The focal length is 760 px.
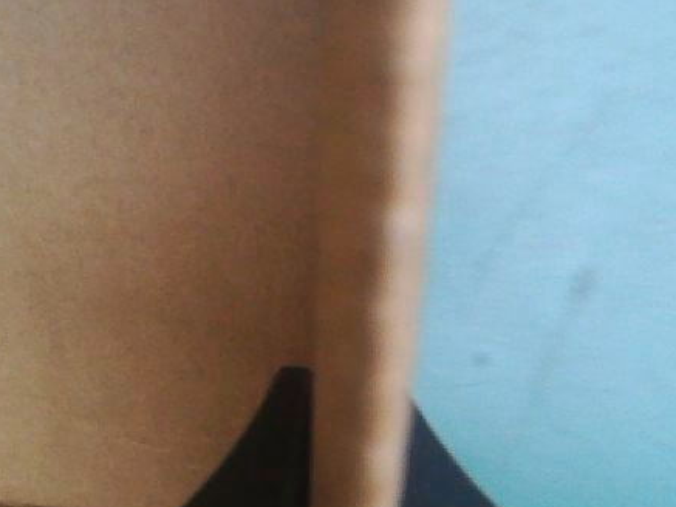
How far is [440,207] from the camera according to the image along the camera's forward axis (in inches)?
9.12

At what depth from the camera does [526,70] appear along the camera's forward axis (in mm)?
224

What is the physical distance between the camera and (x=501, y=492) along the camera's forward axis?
252mm

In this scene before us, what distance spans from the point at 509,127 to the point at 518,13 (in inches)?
1.30

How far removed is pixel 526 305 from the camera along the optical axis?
0.789 feet

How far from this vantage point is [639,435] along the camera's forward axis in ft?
0.827

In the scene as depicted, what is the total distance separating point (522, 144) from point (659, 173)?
1.72 inches

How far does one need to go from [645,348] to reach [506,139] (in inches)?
3.20

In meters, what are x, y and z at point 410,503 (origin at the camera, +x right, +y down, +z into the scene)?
(0.008, 0.026, 0.082)

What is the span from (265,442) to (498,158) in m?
0.156

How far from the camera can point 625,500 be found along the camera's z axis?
25.6cm

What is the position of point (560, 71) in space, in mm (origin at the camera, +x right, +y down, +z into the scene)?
(66, -54, 225)

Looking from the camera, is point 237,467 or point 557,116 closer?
point 237,467

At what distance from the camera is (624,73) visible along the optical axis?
0.743 ft

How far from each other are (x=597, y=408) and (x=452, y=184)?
87mm

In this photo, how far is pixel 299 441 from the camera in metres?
0.095

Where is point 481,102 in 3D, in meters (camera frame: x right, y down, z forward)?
(0.043, -0.045, 0.226)

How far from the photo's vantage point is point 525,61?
0.734 feet

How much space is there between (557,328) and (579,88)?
74 mm

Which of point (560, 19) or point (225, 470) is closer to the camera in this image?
point (225, 470)
